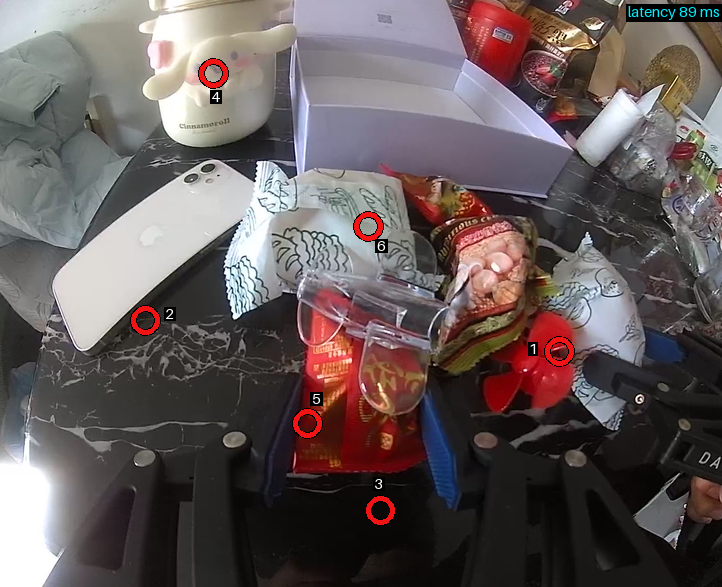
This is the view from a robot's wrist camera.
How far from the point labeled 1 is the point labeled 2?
8.3 inches
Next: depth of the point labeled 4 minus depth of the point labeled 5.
1.5 inches
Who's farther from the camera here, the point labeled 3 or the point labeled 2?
the point labeled 2
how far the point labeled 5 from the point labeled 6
3.2 inches
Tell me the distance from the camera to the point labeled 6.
5.1 inches
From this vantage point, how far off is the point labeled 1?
5.2 inches
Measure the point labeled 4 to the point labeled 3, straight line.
9.6 inches
